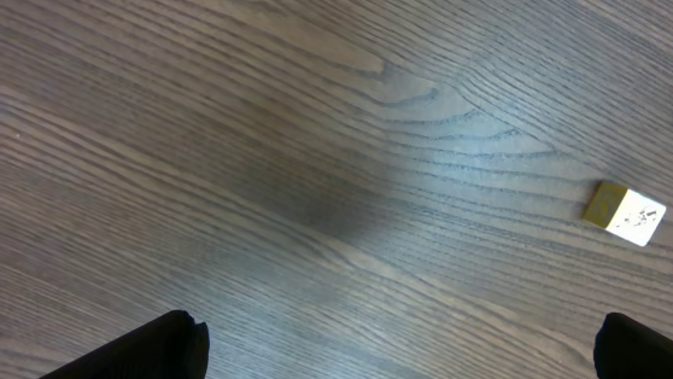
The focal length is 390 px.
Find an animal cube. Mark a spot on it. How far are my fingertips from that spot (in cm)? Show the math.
Where the fingertips would meet: at (383, 335), depth ~ 9.5 cm
Animal cube: at (622, 211), depth ~ 25.0 cm
Ahead = object depth - fingertip depth = 25.0 - 9.5 = 15.5 cm
Right of the fingertips ~ 15.2 cm
Down from the fingertips ~ -2.4 cm
Distance = sqrt(ahead**2 + right**2 + down**2) = sqrt(15.5**2 + 15.2**2 + (-2.4)**2) = 21.8 cm
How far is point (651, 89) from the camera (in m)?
0.27
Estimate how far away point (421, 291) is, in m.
0.29
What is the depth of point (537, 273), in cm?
28.8
